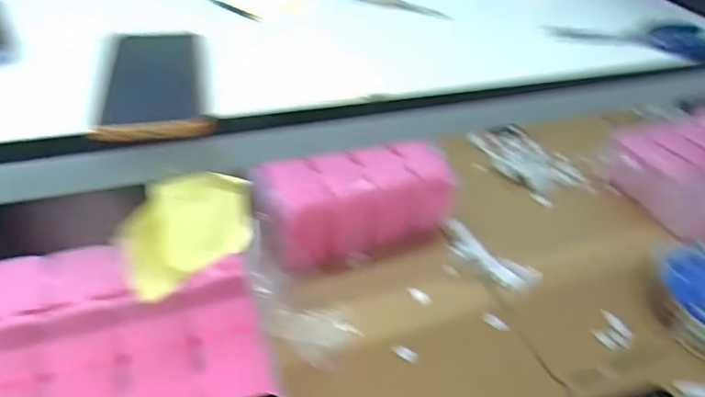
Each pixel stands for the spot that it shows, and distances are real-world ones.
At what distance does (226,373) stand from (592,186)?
0.771 m

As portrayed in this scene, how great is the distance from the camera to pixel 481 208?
3.365ft

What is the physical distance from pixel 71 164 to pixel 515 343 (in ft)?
2.153

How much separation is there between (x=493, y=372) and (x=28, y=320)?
606mm

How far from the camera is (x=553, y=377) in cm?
74.7

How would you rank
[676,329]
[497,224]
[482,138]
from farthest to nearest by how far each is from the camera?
[482,138], [497,224], [676,329]

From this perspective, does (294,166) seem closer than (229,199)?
No

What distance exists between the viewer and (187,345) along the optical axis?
61.6 cm

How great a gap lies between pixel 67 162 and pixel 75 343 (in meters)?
0.332

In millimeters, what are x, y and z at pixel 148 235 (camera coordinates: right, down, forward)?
(-148, 27, 383)

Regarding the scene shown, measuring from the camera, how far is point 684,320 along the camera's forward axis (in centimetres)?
75.6

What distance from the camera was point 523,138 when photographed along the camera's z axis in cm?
110.9

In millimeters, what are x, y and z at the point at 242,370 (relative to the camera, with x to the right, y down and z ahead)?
(-124, 194, 598)

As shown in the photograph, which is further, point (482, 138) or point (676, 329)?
point (482, 138)

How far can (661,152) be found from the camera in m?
0.873

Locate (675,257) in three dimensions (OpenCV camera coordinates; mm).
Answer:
(504, 92, 826)

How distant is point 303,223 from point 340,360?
0.706 feet

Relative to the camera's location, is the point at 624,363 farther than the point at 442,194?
No

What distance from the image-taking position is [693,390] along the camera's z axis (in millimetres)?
718

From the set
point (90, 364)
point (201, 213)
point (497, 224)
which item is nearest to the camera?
point (201, 213)

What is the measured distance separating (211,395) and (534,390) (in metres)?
0.438

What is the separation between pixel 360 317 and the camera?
2.778 feet

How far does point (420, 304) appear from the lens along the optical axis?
82.9cm
